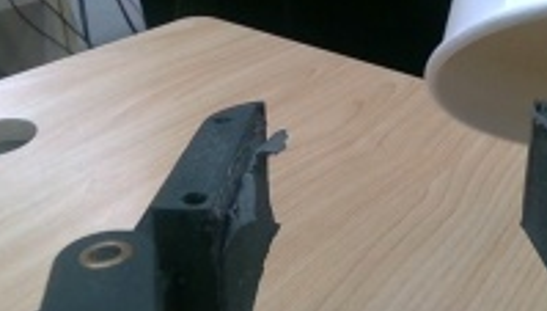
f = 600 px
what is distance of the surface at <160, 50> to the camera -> ~515 mm.
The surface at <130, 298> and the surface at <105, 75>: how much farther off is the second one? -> ~411 mm.
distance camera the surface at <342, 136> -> ~382 mm.
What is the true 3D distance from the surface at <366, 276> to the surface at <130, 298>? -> ~223 mm.
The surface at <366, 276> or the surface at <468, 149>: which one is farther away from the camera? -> The surface at <468, 149>.
